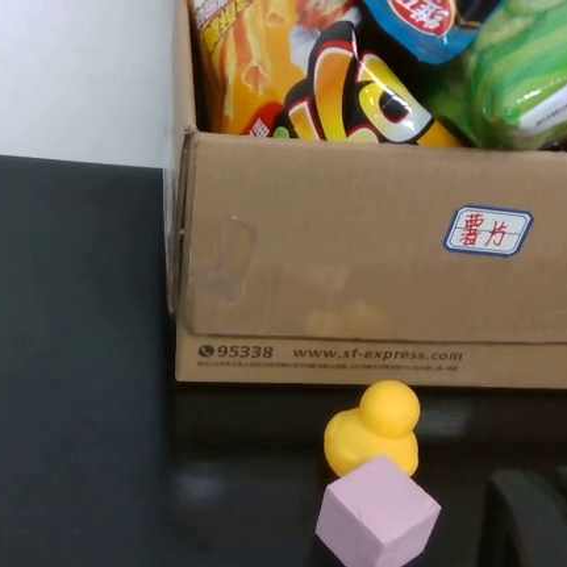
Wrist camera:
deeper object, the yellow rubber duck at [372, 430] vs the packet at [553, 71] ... The yellow rubber duck.
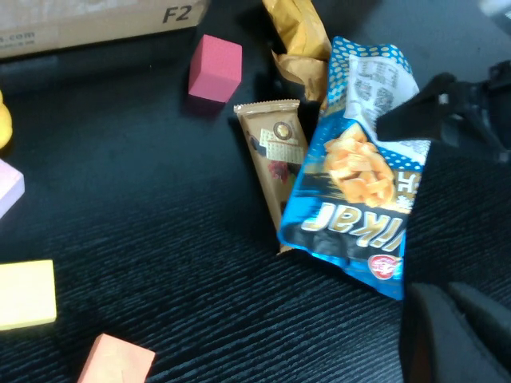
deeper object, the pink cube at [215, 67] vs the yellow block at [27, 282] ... The pink cube.
